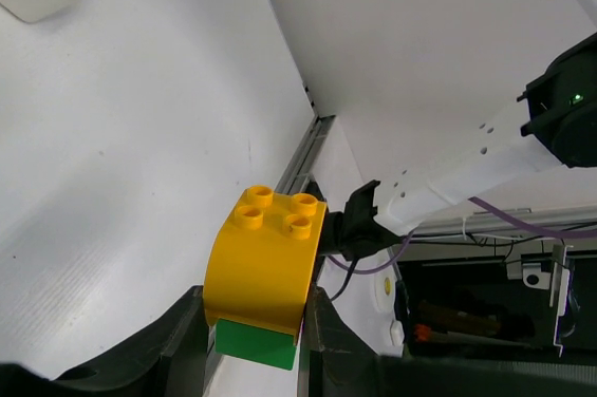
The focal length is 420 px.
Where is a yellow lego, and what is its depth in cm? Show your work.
Position in the image: (262, 259)
Opposite edges: (212, 249), (311, 271)
Span in the image = sqrt((311 - 212)^2 + (271 - 249)^2) = 101 px
Real span ≈ 3.1 cm
Depth = focal length * real span / span in the image = 420 * 3.1 / 101 = 12.9 cm
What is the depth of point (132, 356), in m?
0.09
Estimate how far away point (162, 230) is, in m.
0.40
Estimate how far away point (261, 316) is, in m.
0.13
